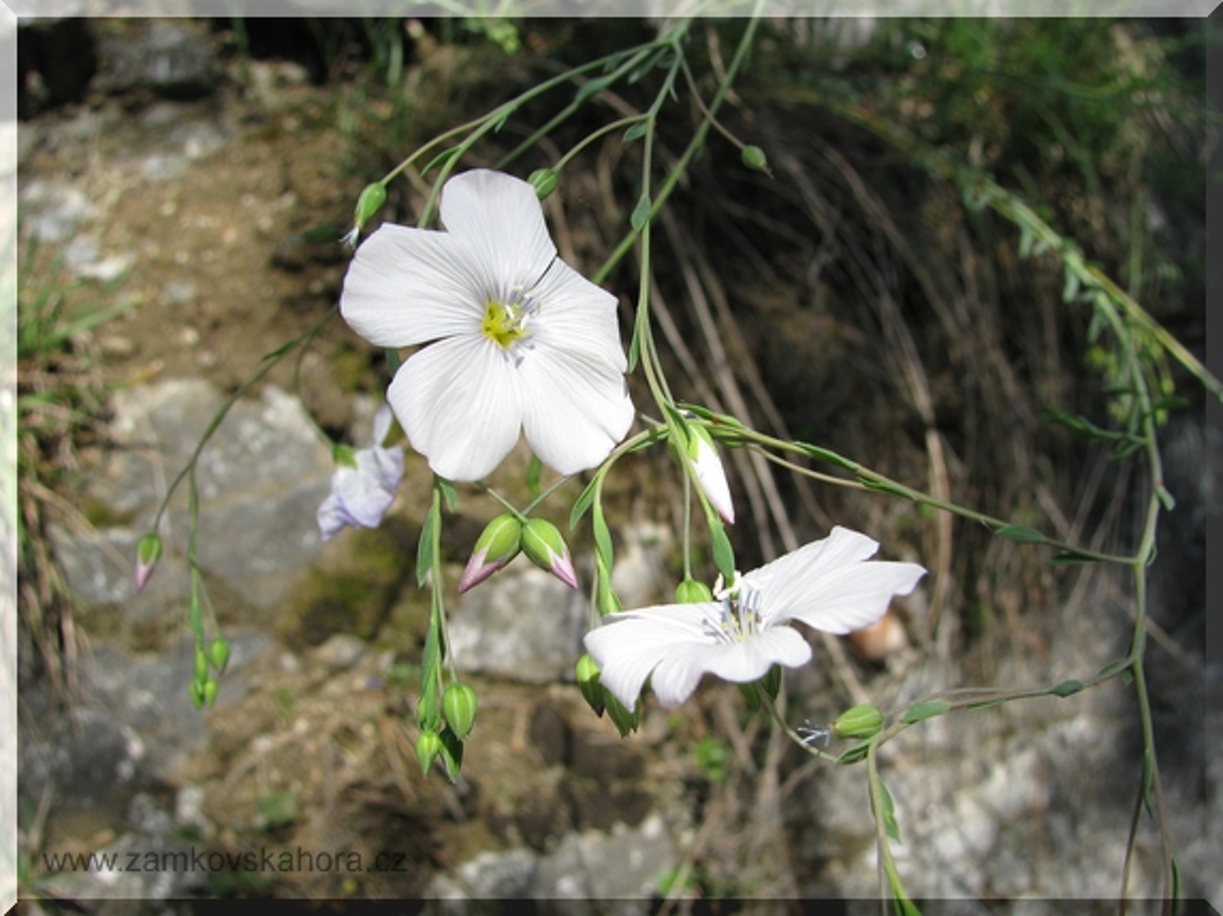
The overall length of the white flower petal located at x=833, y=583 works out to 2 cm.
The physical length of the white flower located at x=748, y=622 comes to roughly 4 cm.
